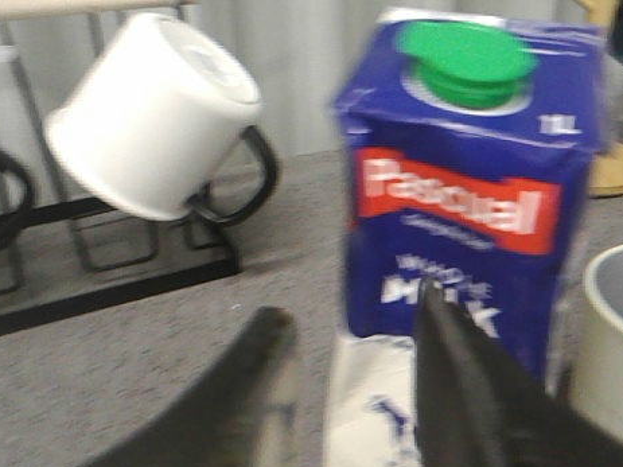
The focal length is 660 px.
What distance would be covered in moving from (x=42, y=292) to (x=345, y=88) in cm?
28.6

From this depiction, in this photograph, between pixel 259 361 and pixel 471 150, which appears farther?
pixel 471 150

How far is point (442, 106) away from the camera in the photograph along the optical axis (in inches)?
7.57

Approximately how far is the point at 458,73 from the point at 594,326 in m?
0.13

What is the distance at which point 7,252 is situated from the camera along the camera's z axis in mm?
464

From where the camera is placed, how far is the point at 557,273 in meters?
0.20

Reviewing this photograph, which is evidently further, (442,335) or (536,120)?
(536,120)

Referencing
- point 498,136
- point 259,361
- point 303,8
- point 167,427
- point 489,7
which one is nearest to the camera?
point 167,427

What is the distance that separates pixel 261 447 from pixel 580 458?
4.5 cm

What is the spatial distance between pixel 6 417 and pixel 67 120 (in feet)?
0.51

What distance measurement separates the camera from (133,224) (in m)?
0.50

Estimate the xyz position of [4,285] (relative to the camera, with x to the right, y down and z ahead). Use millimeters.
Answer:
(-188, 32, 427)

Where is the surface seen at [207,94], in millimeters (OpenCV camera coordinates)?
(-56, -75, 360)

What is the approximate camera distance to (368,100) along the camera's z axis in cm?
19.7

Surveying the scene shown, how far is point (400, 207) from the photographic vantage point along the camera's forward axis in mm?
204

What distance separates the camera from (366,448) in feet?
0.84

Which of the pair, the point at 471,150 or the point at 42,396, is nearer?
the point at 471,150

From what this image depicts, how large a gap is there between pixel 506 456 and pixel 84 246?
428 millimetres

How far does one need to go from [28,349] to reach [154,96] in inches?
6.34

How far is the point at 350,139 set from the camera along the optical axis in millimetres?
198

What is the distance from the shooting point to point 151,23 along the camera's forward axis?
36.0cm

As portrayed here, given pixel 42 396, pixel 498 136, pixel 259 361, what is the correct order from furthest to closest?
pixel 42 396
pixel 498 136
pixel 259 361

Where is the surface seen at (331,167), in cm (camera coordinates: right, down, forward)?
(1.8, -6.0, 59.6)
